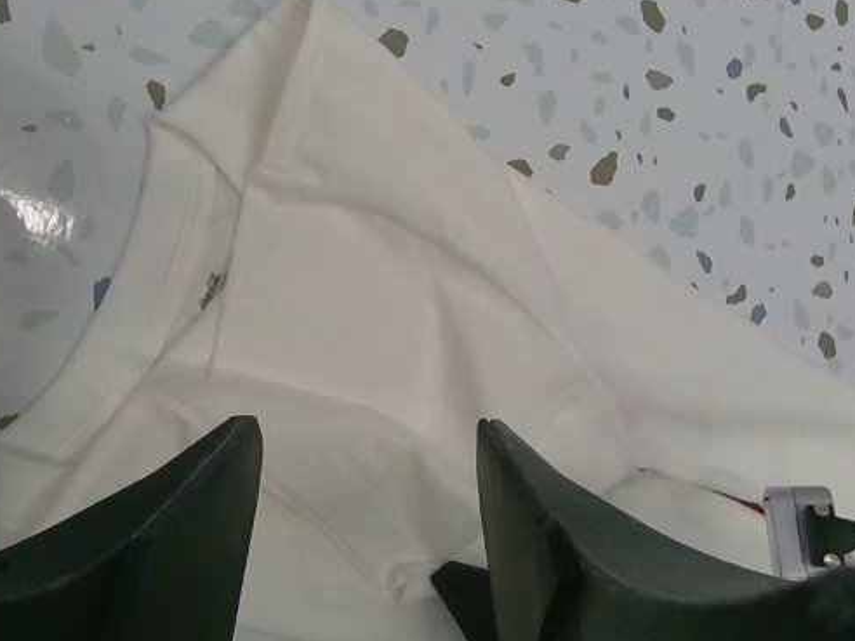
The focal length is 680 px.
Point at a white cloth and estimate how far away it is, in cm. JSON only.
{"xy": [410, 294], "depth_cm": 33.5}
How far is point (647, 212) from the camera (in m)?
0.397
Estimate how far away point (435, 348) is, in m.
0.340
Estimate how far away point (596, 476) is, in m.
0.379
